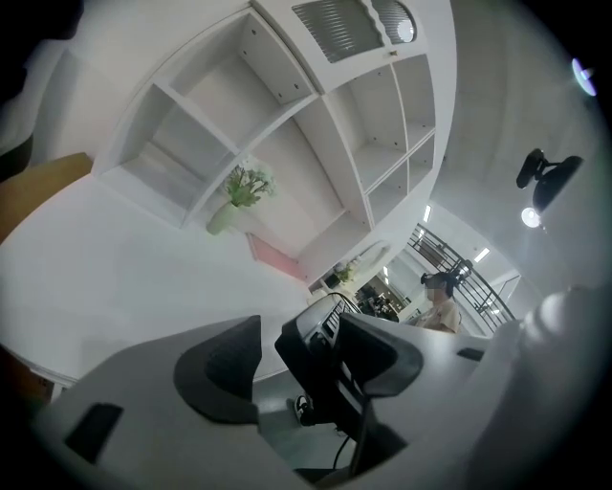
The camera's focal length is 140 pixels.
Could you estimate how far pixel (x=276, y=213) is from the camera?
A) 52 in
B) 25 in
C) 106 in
B
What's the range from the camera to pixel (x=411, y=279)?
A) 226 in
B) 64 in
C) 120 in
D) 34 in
C
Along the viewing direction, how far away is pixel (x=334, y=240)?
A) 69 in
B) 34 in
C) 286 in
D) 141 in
B
